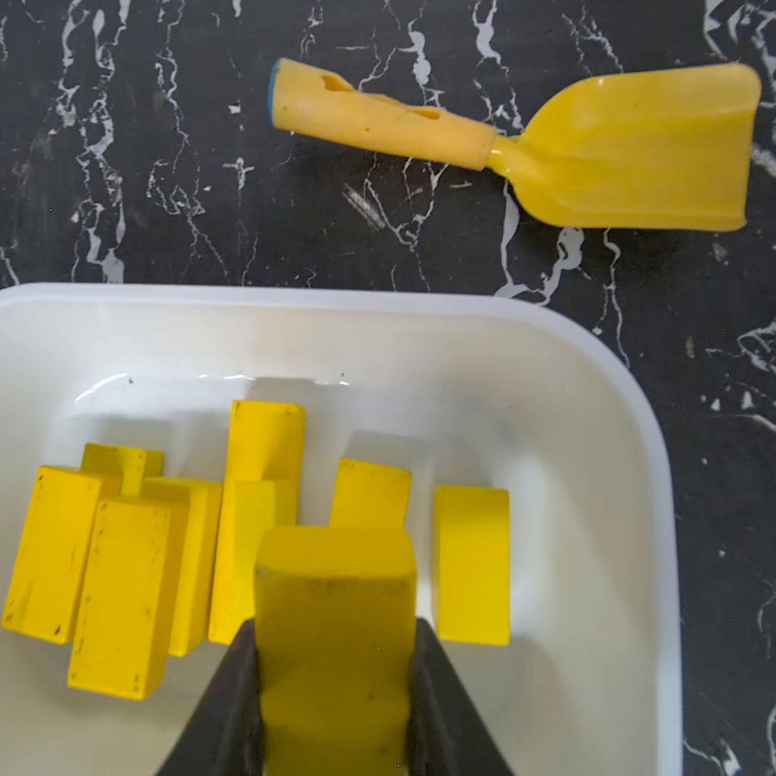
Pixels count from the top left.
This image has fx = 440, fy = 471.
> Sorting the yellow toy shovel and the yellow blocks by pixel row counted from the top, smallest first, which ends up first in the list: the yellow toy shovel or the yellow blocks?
the yellow toy shovel
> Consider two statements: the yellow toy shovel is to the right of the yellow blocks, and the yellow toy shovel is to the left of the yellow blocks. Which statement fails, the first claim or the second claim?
the second claim
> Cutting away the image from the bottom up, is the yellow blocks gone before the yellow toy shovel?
yes
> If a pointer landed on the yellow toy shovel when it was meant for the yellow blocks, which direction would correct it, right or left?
left
